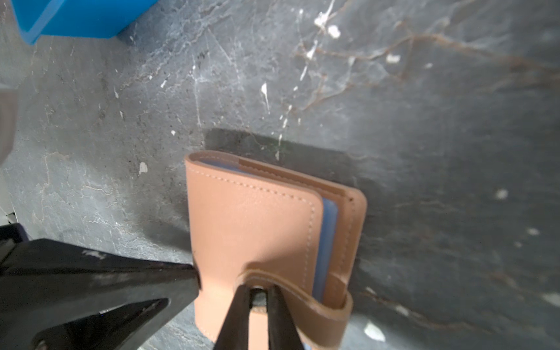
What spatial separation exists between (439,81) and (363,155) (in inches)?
1.13

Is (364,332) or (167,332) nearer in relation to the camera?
(364,332)

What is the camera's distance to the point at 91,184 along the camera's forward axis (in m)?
0.193

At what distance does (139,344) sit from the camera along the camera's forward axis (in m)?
0.105

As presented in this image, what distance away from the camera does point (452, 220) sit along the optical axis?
0.076m

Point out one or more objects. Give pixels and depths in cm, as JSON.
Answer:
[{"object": "strap", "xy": [329, 316], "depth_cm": 8.5}]

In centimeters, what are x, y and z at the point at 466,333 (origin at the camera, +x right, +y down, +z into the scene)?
(6.3, 5.1, 8.2)

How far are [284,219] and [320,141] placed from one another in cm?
3.2

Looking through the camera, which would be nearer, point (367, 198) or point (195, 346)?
point (367, 198)

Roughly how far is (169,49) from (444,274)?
15.2 cm

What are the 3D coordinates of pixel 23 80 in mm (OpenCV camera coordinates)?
(-289, -100, 218)

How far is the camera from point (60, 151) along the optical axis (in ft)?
0.694

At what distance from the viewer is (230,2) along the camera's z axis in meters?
0.090

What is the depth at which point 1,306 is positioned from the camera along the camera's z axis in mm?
68

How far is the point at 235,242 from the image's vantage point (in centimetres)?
9.7

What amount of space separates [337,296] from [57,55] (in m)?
0.268

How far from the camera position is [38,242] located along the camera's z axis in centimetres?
9.5

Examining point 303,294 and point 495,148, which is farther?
point 303,294
